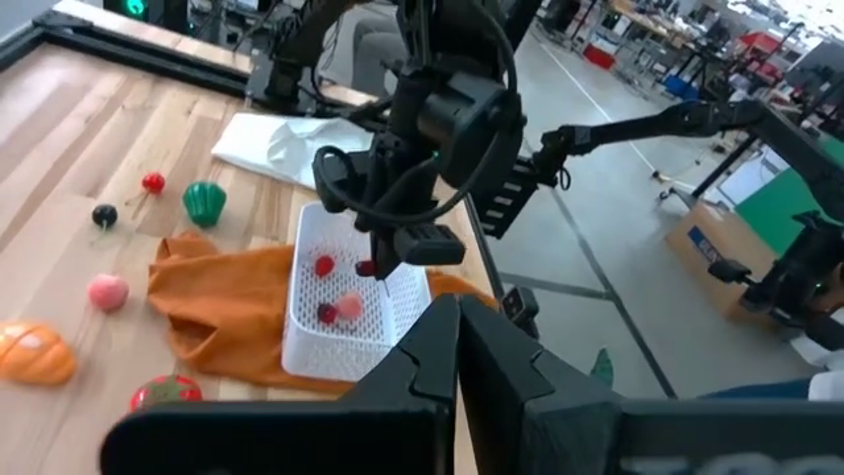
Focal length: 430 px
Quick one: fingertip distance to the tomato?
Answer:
About 33.7 cm
